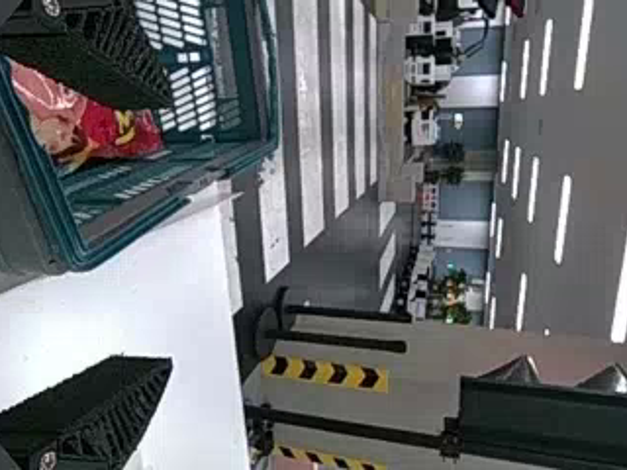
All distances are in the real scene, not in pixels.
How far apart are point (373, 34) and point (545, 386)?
5197 millimetres

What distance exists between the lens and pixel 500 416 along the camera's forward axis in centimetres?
158.3

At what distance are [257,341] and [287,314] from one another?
47.2 cm

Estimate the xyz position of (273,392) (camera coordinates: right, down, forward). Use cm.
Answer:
(-25.5, 101.5, 274.2)

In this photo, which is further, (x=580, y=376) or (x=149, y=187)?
(x=580, y=376)

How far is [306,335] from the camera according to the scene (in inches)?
100.46

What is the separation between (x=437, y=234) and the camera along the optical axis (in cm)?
1472.1

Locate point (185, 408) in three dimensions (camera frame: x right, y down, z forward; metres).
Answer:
(-0.179, 0.243, 0.601)

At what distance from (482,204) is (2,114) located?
14.99 m

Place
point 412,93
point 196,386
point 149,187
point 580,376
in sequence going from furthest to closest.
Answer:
point 412,93 > point 580,376 > point 196,386 > point 149,187

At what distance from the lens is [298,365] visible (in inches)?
103.78

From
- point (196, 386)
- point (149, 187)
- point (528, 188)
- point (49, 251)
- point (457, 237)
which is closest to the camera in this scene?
point (49, 251)

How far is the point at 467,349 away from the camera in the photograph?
2722mm

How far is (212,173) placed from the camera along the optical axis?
358 millimetres

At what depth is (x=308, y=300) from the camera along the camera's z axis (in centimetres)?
354.8

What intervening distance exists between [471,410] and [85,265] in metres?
1.71

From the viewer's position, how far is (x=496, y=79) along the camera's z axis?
12831 mm

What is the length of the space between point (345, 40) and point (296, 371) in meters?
3.25

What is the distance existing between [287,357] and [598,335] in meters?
3.55

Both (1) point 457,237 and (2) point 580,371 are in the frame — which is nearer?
(2) point 580,371

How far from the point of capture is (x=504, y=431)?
1.57 m

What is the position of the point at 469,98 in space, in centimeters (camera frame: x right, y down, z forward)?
(496.6, -434.1, 1326.8)

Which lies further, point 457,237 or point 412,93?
point 457,237
